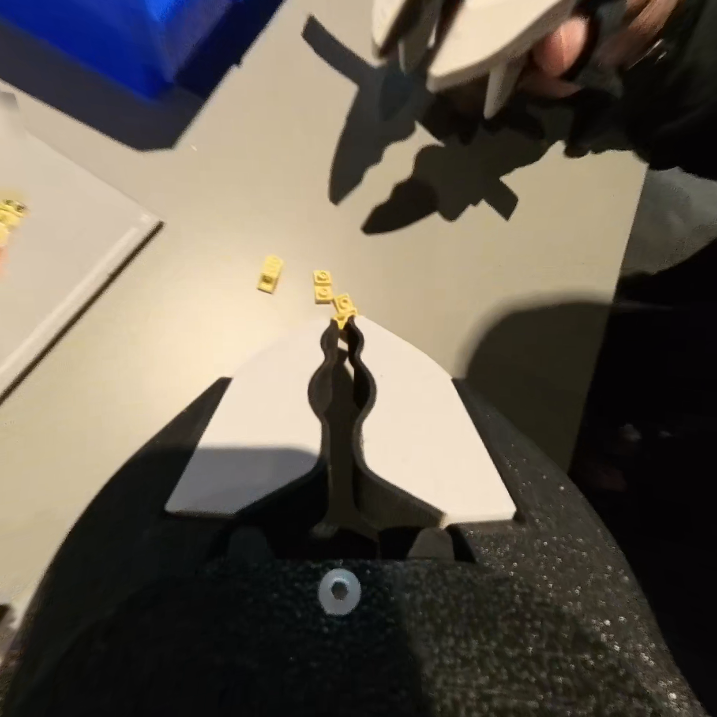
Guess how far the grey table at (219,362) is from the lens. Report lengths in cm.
~15.9 cm
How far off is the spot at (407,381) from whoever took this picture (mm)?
~95 mm
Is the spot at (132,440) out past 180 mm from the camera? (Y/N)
N
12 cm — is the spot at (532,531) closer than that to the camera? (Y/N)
Y
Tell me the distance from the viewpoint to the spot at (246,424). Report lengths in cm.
~8.0 cm
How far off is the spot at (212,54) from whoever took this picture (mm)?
~185 mm
